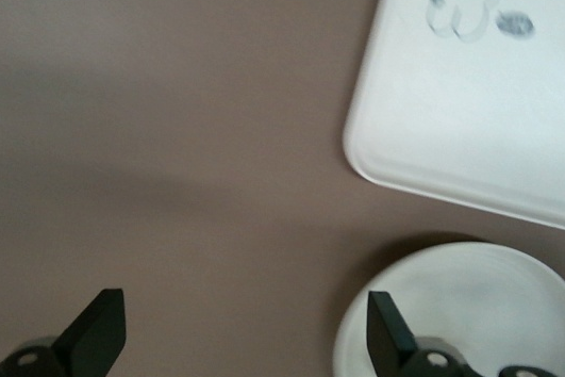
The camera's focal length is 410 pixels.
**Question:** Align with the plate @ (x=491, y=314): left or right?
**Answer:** right

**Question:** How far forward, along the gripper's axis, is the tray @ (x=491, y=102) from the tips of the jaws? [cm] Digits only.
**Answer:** 14.6

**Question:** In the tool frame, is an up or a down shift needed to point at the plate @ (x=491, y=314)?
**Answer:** down

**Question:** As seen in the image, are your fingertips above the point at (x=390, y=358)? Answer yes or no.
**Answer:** yes

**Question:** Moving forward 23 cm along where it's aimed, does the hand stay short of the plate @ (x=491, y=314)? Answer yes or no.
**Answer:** no

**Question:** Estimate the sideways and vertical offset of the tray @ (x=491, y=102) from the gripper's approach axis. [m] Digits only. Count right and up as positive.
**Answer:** [0.171, 0.091]

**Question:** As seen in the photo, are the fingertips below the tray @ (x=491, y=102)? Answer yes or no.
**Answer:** yes

